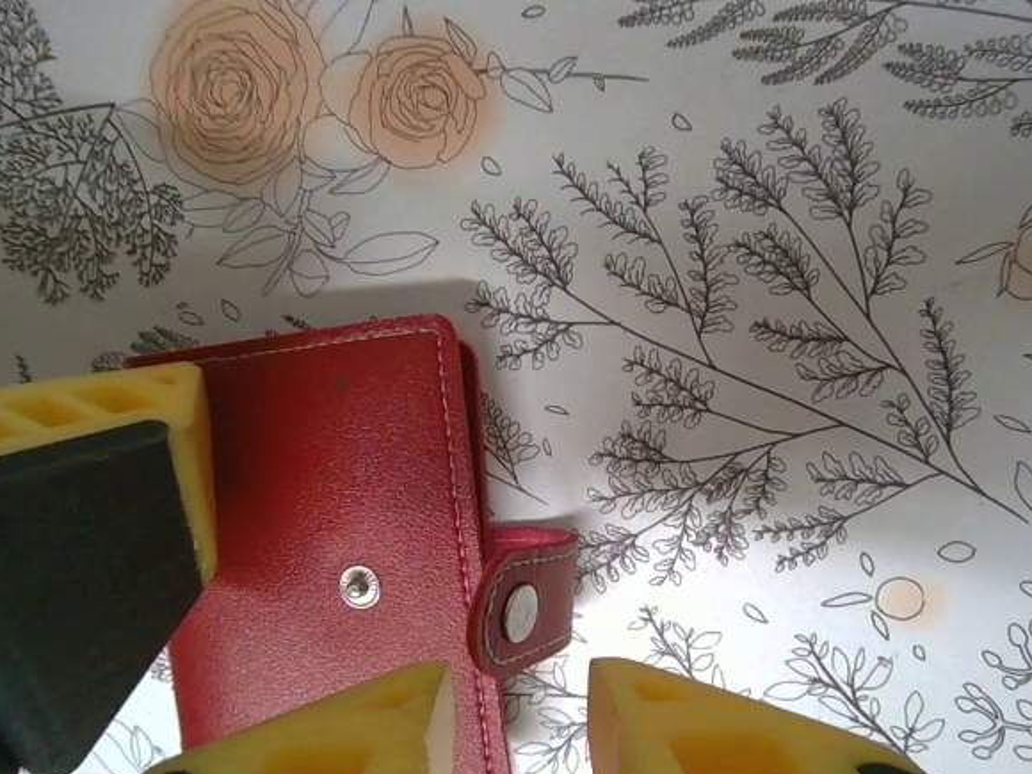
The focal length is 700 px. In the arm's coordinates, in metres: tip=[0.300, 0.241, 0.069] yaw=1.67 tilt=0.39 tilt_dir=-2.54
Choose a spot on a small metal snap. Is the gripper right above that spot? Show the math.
Small metal snap: at (520, 612)
Spot straight below the gripper: (552, 610)
Gap right in the picture: about -0.004 m
Gap up in the picture: about 0.001 m
Picture right, in the arm's axes = (cos(yaw), sin(yaw)) = (cos(1.67), sin(1.67)) = (-0.099, 0.995)
Picture up, in the arm's axes = (-sin(yaw), cos(yaw)) = (-0.995, -0.099)
Move = gap right * picture right + gap up * picture up = -0.004 * (-0.099, 0.995) + 0.001 * (-0.995, -0.099) = (-0.001, -0.004) m
Goal = tip + move = (0.300, 0.241) + (-0.001, -0.004) = (0.299, 0.237) m
Distance to move = sqrt((-0.001)^2 + (-0.004)^2) = 0.004 m
Lined up (within 0.02 m)? 0.004 < 0.02, so yes
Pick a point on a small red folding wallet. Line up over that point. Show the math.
Small red folding wallet: at (367, 564)
Spot straight below the gripper: (552, 610)
Gap right in the picture: about -0.037 m
Gap up in the picture: about 0.005 m
Picture right, in the arm's axes = (cos(yaw), sin(yaw)) = (cos(1.67), sin(1.67)) = (-0.099, 0.995)
Picture up, in the arm's axes = (-sin(yaw), cos(yaw)) = (-0.995, -0.099)
Move = gap right * picture right + gap up * picture up = -0.037 * (-0.099, 0.995) + 0.005 * (-0.995, -0.099) = (-0.001, -0.037) m
Goal = tip + move = (0.300, 0.241) + (-0.001, -0.037) = (0.299, 0.204) m
Distance to move = sqrt((-0.001)^2 + (-0.037)^2) = 0.037 m
Lined up before the move (within 0.02 m)? 0.037 >= 0.02, so no
